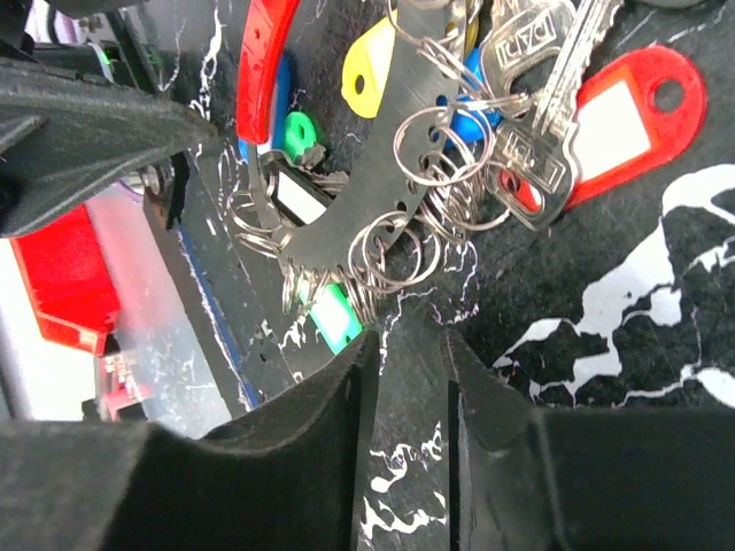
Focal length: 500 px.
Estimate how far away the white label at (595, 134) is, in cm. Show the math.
Physical size: about 1.4 cm
Endpoints: (572, 146), (639, 114)
Size in pixels = sqrt((639 - 572)^2 + (146 - 114)^2) = 74 px
Depth = focal length * physical size / size in pixels = 500 * 1.4 / 74 = 9.5 cm
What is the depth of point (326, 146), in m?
0.18
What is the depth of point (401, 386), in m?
0.18
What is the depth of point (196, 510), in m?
0.04
